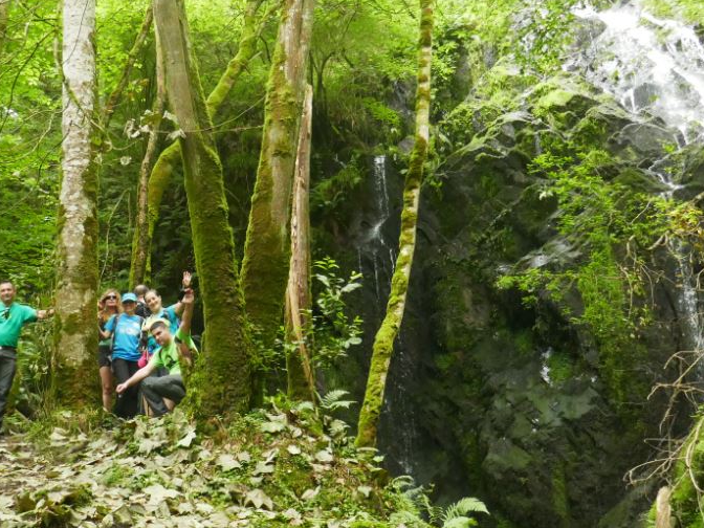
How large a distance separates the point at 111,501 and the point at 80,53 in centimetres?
449

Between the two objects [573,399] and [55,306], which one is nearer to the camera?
[55,306]

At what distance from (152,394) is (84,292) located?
1.25 meters

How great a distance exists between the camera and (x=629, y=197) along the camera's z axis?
1370 centimetres

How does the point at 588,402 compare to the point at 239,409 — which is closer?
the point at 239,409

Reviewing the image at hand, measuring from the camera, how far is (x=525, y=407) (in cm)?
1376

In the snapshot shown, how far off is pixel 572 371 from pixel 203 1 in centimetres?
1045

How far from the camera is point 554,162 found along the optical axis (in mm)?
13082

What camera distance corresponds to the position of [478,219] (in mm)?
15992

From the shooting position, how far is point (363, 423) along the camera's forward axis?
21.6 feet

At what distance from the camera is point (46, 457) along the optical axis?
581cm

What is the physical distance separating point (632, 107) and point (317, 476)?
1399 centimetres

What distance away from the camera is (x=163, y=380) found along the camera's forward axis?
22.1ft

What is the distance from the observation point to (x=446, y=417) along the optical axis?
15.2 meters

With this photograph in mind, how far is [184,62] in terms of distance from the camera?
5451 mm

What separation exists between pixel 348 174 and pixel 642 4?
8474mm

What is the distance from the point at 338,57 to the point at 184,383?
11.2 m

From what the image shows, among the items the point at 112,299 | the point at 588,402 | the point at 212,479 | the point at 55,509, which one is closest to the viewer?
the point at 55,509

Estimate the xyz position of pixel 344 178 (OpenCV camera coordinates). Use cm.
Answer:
(-20, -208, 1661)

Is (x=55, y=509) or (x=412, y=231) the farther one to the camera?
(x=412, y=231)

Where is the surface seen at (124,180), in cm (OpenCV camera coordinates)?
(-560, -205, 1638)

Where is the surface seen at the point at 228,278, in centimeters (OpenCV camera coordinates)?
(-102, 12, 560)

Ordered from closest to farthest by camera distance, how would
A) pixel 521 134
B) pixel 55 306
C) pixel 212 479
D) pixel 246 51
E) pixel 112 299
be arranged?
pixel 212 479 → pixel 55 306 → pixel 112 299 → pixel 246 51 → pixel 521 134
